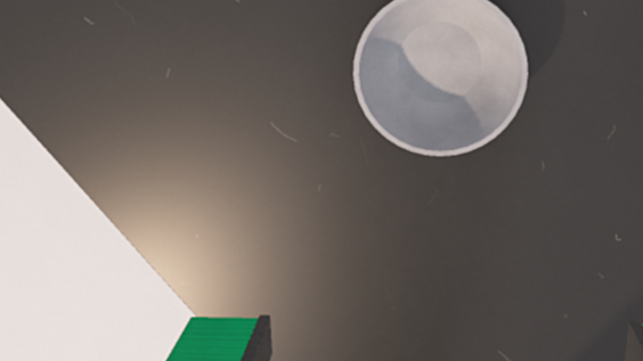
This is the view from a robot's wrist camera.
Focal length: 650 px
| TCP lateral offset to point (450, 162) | right 13 millimeters |
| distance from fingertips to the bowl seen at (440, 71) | 275 millimeters |
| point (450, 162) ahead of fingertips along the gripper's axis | 279 millimeters |
